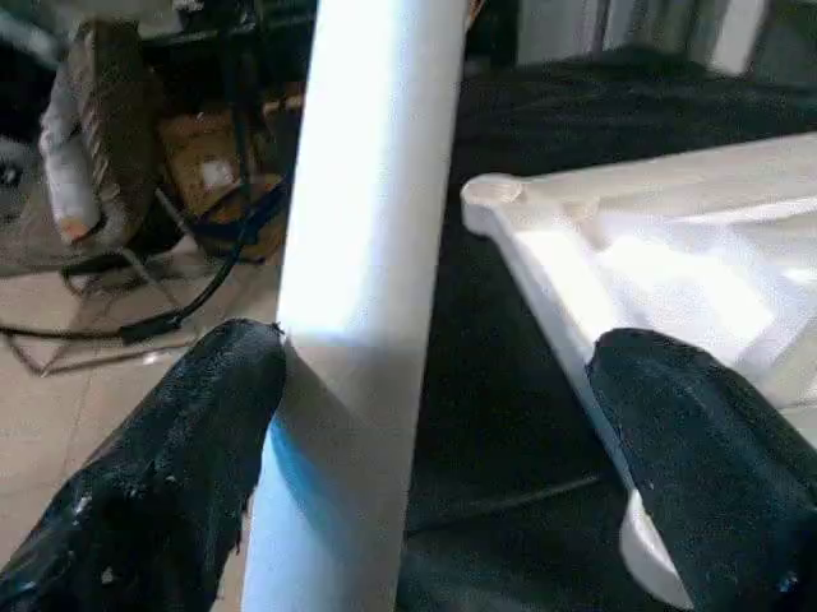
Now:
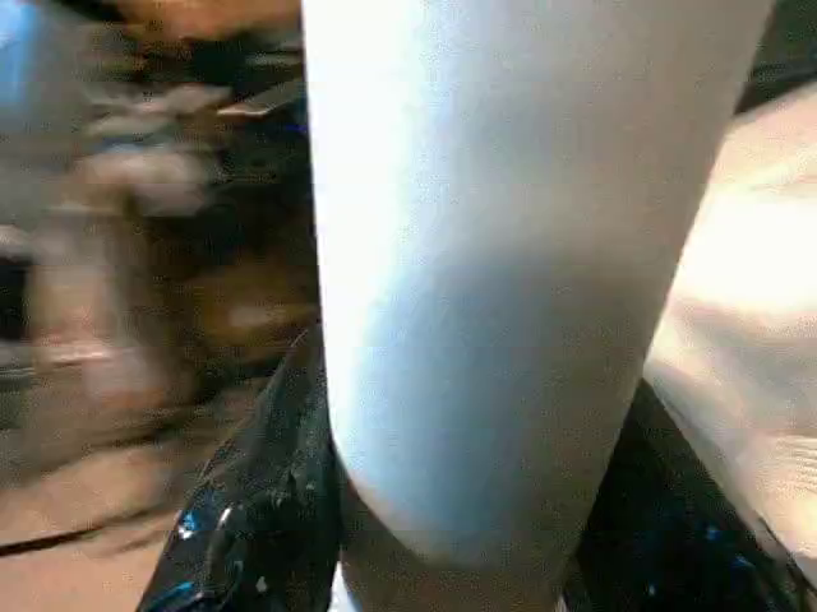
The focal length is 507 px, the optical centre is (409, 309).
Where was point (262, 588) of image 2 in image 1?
on the gripper
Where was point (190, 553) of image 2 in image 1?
on the gripper
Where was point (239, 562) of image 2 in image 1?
on the gripper
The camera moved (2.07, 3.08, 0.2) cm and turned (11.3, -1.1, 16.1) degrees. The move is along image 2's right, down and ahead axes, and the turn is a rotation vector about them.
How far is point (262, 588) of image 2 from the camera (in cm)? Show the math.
Same point in image 1: it moves with the camera, so can't triangulate
Depth ≈ 5.8 cm
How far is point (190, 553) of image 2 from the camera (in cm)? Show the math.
Same point in image 1: it moves with the camera, so can't triangulate
Depth ≈ 5.5 cm
